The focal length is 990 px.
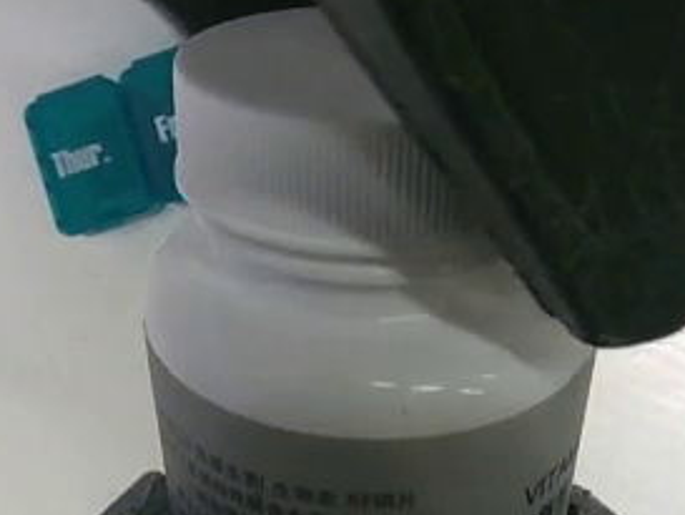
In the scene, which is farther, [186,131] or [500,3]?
[186,131]

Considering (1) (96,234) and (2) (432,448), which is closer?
(2) (432,448)

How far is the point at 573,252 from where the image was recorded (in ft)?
0.235

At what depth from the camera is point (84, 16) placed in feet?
0.990

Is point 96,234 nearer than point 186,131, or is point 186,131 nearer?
point 186,131

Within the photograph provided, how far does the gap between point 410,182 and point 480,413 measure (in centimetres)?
2.3

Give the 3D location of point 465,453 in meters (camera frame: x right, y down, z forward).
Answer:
(0.012, 0.019, 0.092)

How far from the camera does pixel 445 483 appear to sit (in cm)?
9.3

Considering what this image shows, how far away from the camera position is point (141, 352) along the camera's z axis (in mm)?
296

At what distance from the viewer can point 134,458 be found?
295mm

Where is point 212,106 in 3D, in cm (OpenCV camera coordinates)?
(-1.1, -1.3, 8.8)

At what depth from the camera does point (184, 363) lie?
97mm

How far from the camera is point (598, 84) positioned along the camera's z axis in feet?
0.212

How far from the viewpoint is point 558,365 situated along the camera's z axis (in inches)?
3.78

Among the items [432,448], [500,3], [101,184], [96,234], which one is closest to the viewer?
[500,3]

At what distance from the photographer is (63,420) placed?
0.980 ft

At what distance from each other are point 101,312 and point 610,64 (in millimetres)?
251

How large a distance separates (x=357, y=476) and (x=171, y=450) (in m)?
0.025

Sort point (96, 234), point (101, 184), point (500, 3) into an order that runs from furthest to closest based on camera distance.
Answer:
point (96, 234), point (101, 184), point (500, 3)

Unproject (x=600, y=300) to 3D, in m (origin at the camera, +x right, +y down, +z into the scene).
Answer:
(0.020, 0.003, 0.076)
